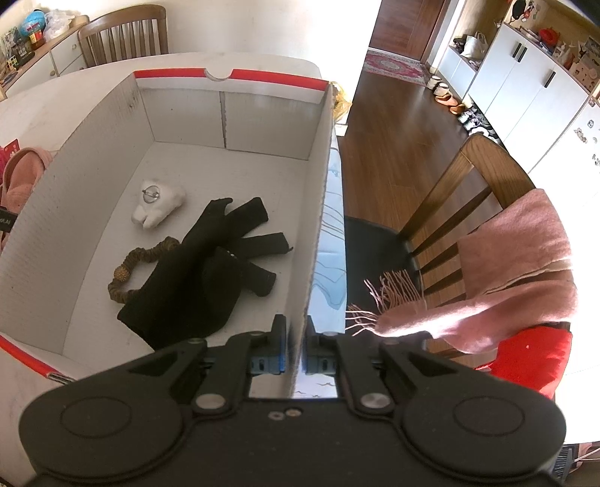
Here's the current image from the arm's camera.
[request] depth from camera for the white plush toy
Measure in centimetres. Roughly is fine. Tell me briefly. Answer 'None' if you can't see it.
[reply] Approximately 24cm.
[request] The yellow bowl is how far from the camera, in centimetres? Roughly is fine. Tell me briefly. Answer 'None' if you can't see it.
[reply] None
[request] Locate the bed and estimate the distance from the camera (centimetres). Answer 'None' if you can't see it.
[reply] None
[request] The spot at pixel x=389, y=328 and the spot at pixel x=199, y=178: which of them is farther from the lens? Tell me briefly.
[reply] The spot at pixel x=389, y=328 is deeper.
